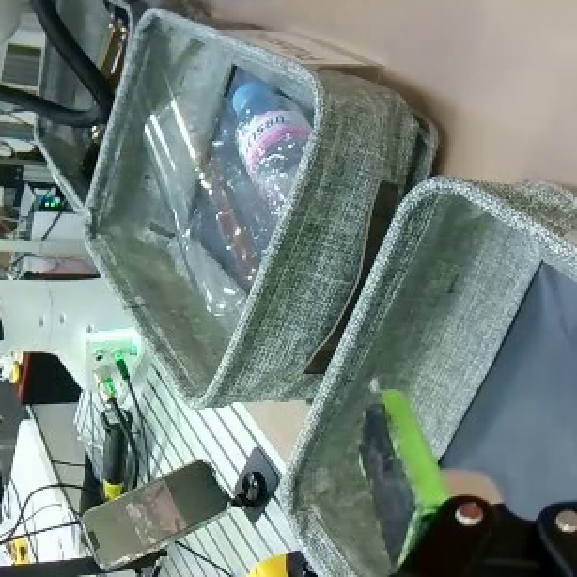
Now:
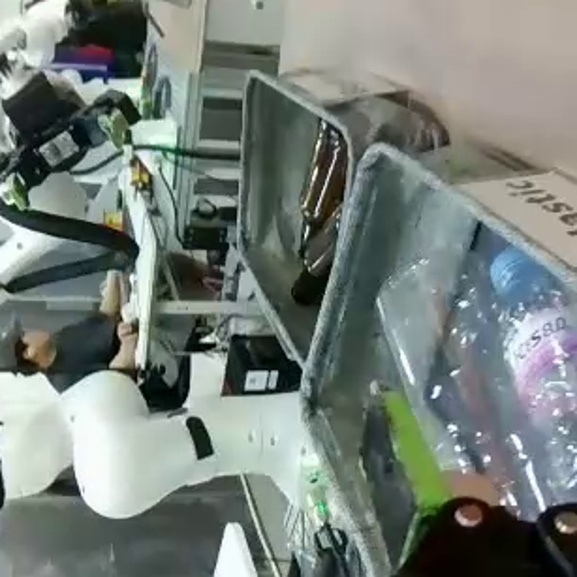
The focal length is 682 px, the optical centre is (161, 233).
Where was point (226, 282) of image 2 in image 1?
[21, 222]
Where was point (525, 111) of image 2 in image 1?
out of view
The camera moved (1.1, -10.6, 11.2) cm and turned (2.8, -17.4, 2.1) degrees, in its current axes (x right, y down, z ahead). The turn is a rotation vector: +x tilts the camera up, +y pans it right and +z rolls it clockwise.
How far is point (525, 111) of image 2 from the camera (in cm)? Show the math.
Same point in image 1: out of view, so can't triangulate
Depth ≈ 40.0 cm
